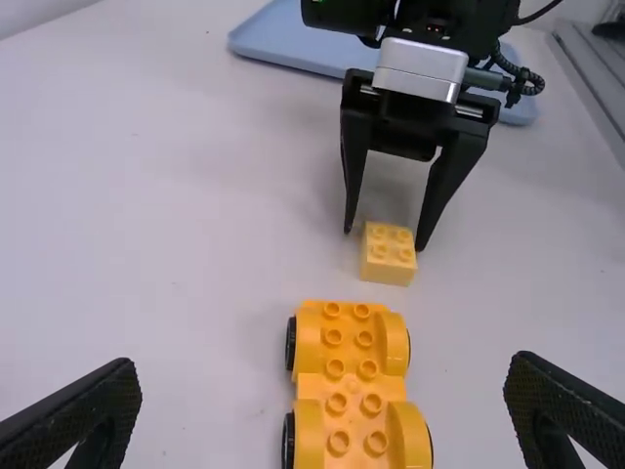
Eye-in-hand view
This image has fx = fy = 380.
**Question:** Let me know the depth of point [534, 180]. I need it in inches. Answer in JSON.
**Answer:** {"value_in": 14}

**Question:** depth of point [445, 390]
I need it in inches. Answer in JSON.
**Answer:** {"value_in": 8}

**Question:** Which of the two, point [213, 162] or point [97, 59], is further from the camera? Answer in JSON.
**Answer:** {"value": "point [97, 59]"}

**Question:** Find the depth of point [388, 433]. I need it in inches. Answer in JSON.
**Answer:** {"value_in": 6}

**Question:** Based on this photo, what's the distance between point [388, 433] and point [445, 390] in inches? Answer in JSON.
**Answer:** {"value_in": 2}

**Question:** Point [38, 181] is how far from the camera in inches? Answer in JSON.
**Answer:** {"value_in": 10}

